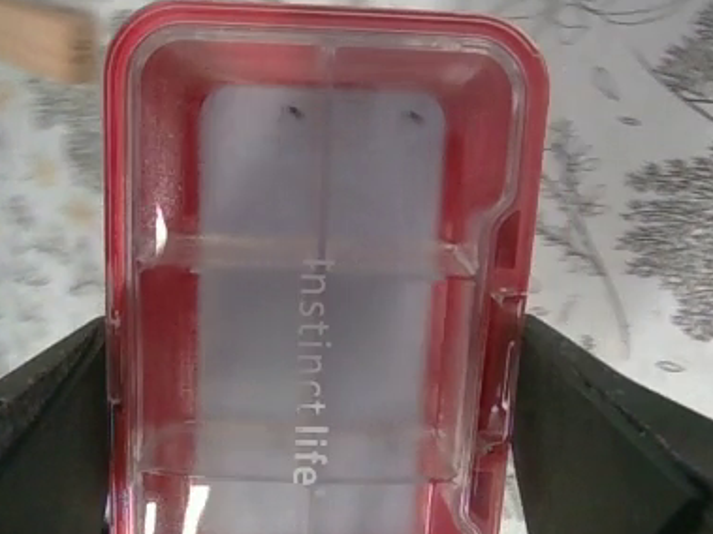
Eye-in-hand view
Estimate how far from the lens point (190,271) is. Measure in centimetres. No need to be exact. Approximately 13cm.
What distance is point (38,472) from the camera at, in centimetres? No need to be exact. 10cm.
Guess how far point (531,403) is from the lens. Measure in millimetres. The depth is 121mm.
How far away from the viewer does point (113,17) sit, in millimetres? Roughly 306mm.
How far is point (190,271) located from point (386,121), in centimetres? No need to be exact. I get 4cm.
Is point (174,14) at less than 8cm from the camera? no
